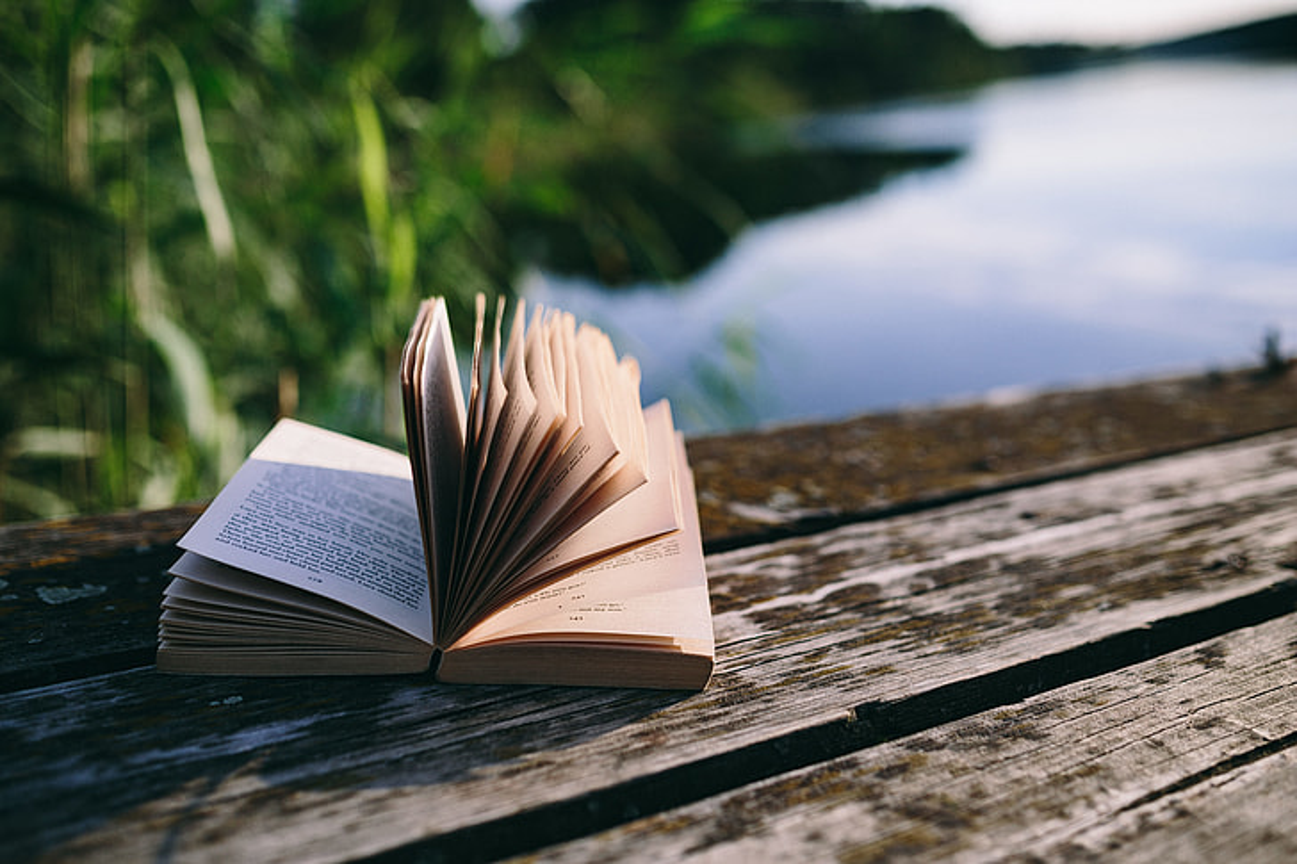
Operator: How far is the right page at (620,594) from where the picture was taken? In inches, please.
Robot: The right page at (620,594) sits about 15.5 inches away.
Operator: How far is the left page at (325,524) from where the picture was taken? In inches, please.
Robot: The left page at (325,524) sits about 16.6 inches away.
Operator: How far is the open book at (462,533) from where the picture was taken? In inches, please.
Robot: The open book at (462,533) sits about 14.7 inches away.
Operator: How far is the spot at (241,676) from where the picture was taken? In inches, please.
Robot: The spot at (241,676) sits about 15.1 inches away.
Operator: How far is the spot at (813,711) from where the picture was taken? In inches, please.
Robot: The spot at (813,711) sits about 14.6 inches away.
